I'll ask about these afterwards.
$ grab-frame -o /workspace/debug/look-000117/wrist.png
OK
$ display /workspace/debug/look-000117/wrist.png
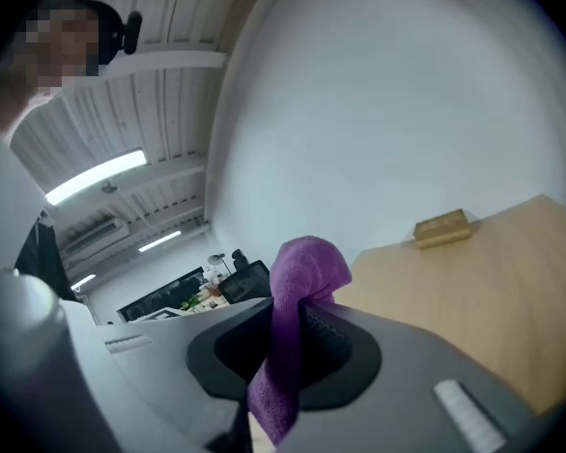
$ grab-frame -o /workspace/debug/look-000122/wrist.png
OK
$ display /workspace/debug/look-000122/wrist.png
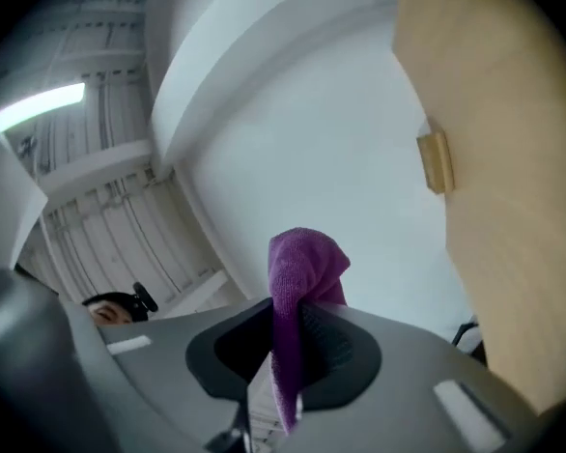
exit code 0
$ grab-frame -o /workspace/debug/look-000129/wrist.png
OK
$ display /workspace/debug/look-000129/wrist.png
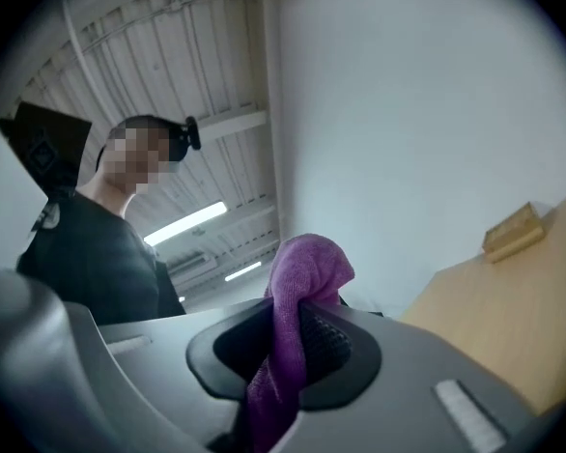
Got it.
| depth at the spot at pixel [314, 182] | 131.5 centimetres. |
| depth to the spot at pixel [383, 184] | 68.1 centimetres. |
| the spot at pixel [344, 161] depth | 87.0 centimetres. |
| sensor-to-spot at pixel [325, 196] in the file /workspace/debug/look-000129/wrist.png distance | 125.6 centimetres. |
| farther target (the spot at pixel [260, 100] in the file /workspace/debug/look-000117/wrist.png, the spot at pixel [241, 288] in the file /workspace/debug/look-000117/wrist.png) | The spot at pixel [241, 288] in the file /workspace/debug/look-000117/wrist.png. |
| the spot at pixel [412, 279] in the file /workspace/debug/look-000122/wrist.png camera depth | 64.9 centimetres. |
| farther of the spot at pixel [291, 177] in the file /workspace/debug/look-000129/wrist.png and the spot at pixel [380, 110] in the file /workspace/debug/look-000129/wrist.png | The spot at pixel [291, 177] in the file /workspace/debug/look-000129/wrist.png. |
